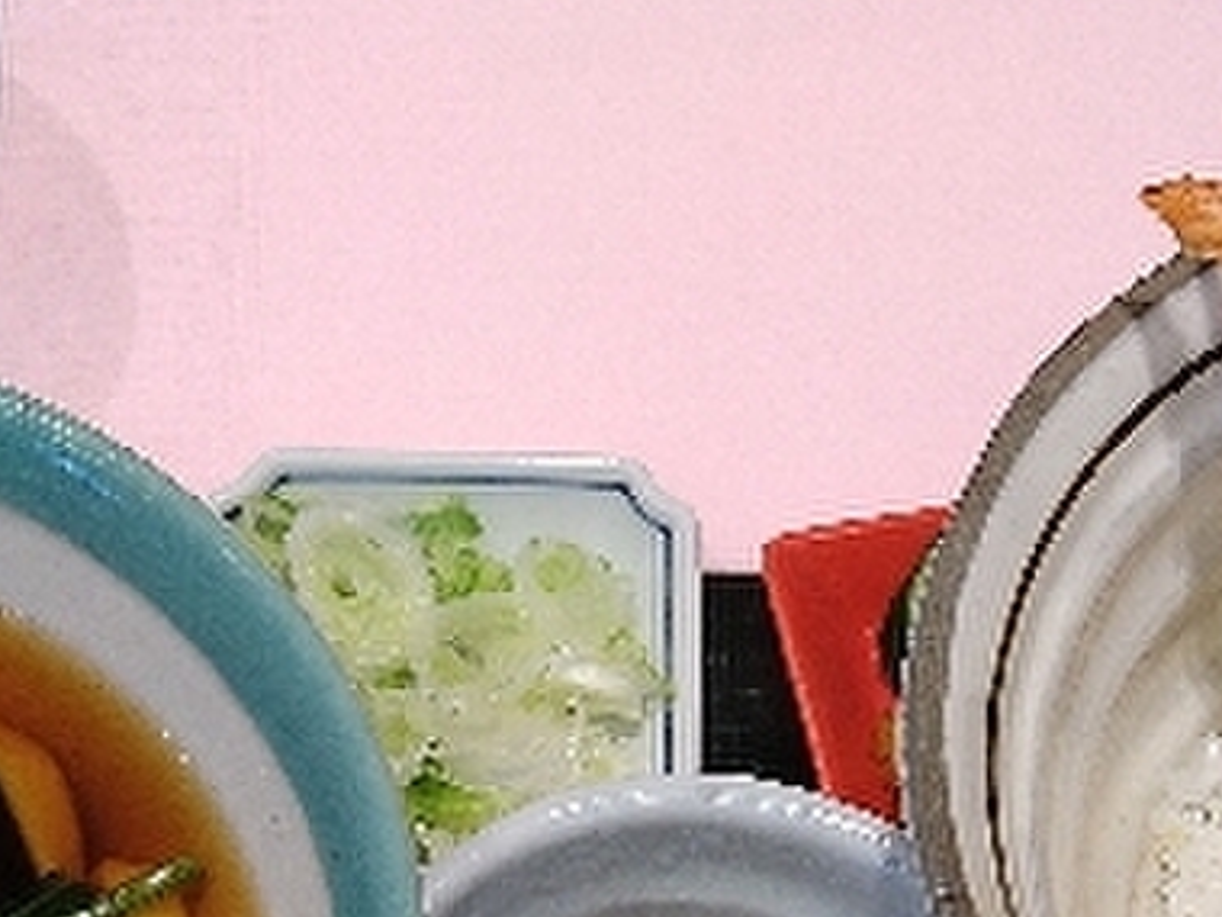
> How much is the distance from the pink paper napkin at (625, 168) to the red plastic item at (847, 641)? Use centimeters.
10.7 centimetres
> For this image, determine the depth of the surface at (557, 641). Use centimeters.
59.2 centimetres
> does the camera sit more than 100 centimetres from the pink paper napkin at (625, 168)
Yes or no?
No
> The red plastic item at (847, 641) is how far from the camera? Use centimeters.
58.4 centimetres
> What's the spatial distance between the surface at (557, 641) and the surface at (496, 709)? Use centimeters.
1.4 centimetres
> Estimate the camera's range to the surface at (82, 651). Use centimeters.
53.2 centimetres
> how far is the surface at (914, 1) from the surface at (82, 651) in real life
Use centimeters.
20.8 centimetres
